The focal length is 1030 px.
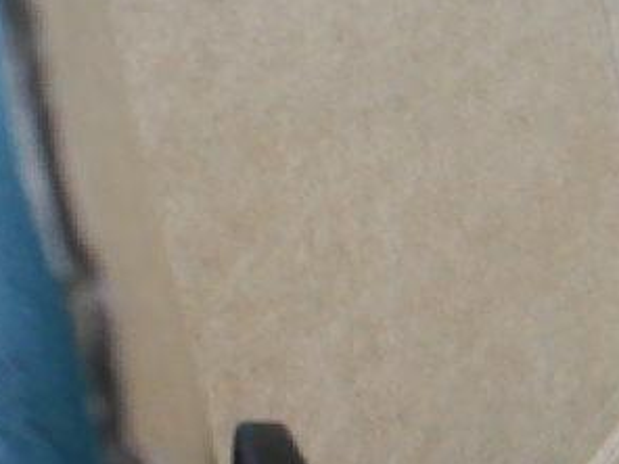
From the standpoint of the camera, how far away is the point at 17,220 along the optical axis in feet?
1.030

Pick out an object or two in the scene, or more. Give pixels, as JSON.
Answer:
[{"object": "box", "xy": [390, 132]}]

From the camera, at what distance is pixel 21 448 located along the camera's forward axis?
0.958ft

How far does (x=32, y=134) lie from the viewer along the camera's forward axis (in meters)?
0.321

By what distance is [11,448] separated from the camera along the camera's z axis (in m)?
0.292

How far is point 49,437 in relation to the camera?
295 mm

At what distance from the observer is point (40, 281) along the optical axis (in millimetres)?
309
